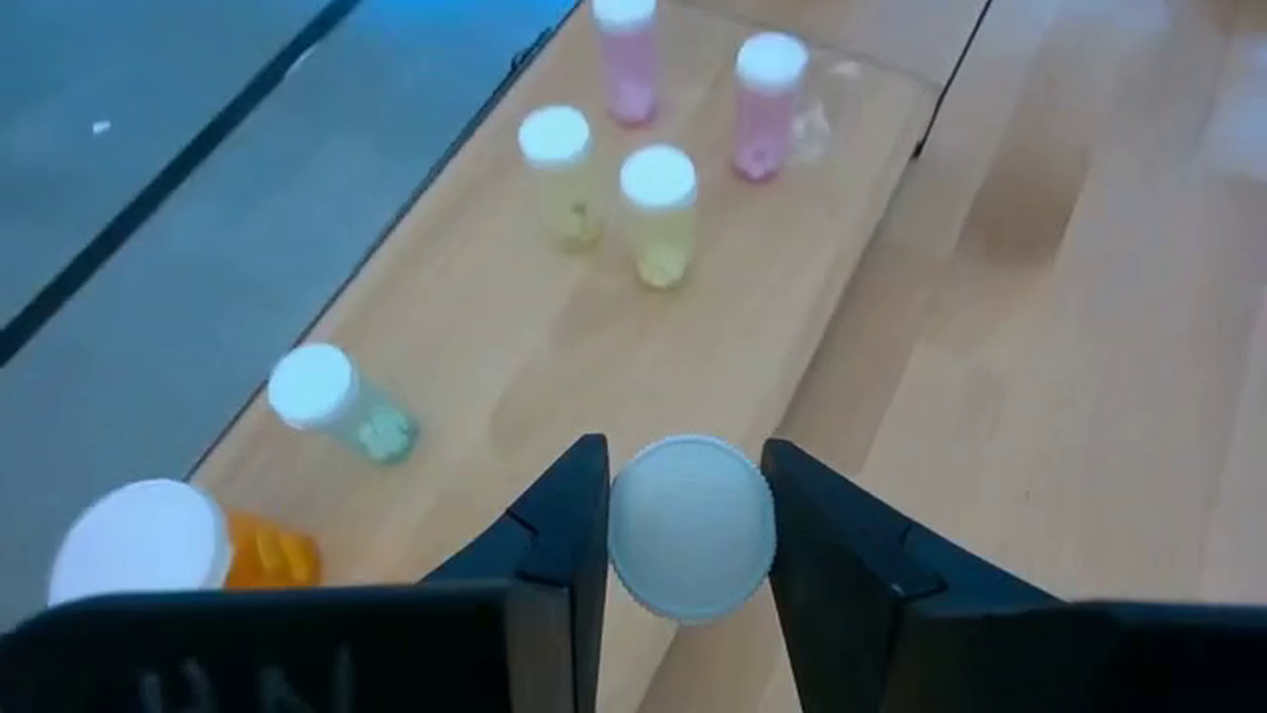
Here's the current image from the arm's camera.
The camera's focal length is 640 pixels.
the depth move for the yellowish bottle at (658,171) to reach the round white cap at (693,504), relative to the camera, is closer
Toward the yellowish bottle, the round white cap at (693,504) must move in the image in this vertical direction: up.
